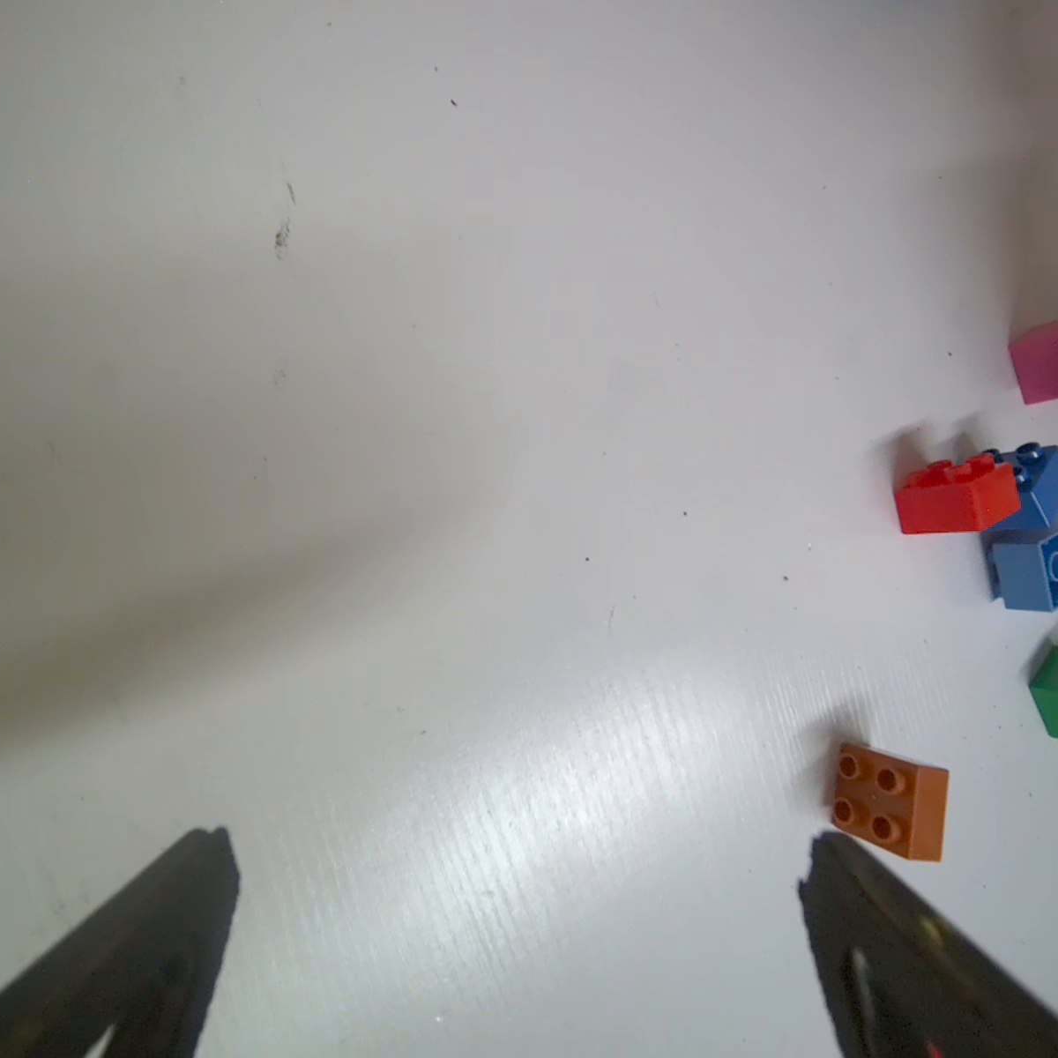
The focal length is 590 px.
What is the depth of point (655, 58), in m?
0.219
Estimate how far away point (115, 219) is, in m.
0.148
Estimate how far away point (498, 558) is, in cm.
18.5
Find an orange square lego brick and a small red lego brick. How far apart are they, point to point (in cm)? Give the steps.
Orange square lego brick: at (889, 791), depth ≈ 22.7 cm
Small red lego brick: at (965, 497), depth ≈ 23.9 cm
Offset in the image plane ≈ 11.3 cm
Depth offset = 23.9 - 22.7 = 1.2 cm
Distance = √(offset in the image plane² + depth offset²) = √(11.3² + 1.2²) = 11.4 cm
